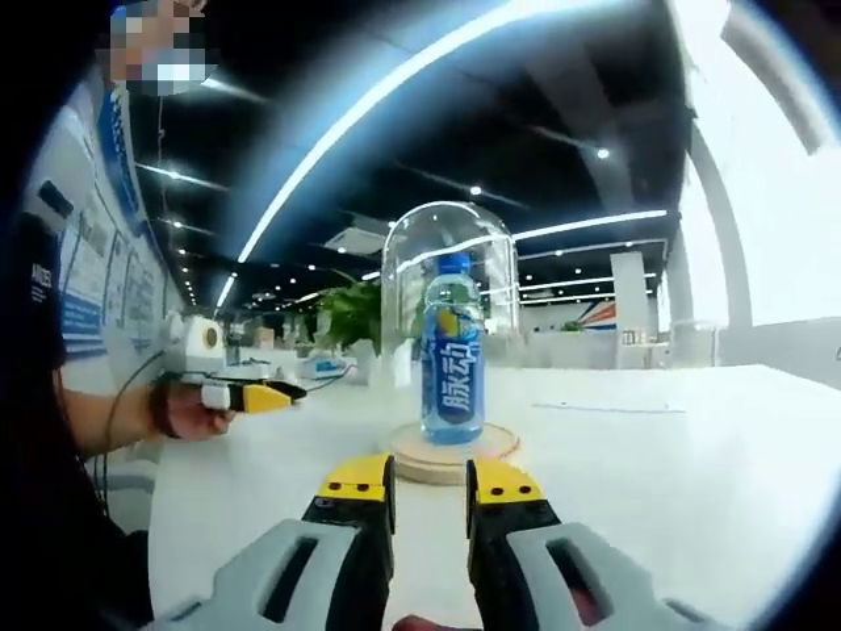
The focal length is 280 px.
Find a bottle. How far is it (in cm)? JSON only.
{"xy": [451, 342], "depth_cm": 27.6}
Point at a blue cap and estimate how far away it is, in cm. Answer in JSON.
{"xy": [451, 263], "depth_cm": 29.3}
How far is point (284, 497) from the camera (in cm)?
16.3
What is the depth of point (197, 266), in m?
4.119
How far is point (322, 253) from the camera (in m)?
4.657
